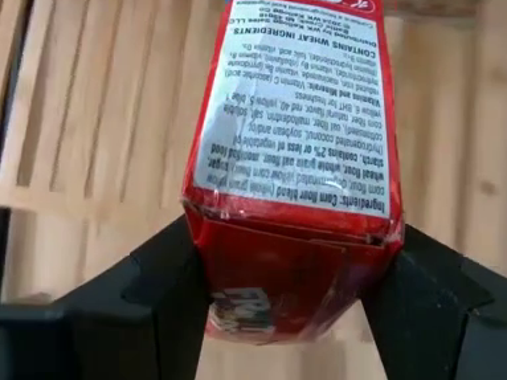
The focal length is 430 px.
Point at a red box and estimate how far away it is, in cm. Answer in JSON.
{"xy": [279, 244], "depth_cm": 7.6}
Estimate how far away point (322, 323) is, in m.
0.105
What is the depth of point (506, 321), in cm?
5.3
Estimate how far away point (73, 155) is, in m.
0.307
